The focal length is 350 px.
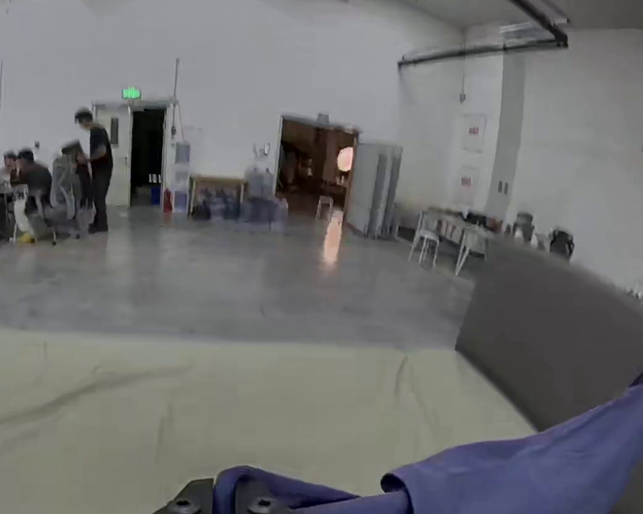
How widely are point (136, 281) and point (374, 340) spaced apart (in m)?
1.996

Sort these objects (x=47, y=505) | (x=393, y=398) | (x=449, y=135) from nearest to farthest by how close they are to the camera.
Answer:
(x=47, y=505) → (x=393, y=398) → (x=449, y=135)

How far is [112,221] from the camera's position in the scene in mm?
4862

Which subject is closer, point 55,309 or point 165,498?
point 165,498

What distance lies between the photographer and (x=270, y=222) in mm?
6186

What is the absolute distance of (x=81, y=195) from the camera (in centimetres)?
381.8

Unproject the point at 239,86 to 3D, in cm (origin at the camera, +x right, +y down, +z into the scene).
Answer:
(-131.8, -323.0, 608.2)

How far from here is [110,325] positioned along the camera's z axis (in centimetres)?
188.9

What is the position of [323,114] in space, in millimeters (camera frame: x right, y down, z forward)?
(162, -2820, 6788)

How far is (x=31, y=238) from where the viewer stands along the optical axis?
324.1 cm

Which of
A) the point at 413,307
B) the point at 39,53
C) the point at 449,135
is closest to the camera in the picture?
the point at 413,307

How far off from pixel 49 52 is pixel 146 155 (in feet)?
9.520

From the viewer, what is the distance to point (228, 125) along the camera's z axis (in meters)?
6.202

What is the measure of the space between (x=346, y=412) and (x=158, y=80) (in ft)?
21.630

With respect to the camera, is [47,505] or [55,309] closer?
[47,505]

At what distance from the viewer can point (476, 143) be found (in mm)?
7402

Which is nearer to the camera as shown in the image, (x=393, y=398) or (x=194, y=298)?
(x=393, y=398)

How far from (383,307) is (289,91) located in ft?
16.215

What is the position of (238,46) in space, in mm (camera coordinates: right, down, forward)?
(-1243, -4026, 5867)

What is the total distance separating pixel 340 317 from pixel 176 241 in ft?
8.191

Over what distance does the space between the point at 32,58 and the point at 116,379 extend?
23.515ft

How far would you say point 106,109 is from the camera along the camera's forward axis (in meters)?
5.338

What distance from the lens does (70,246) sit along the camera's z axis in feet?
10.815
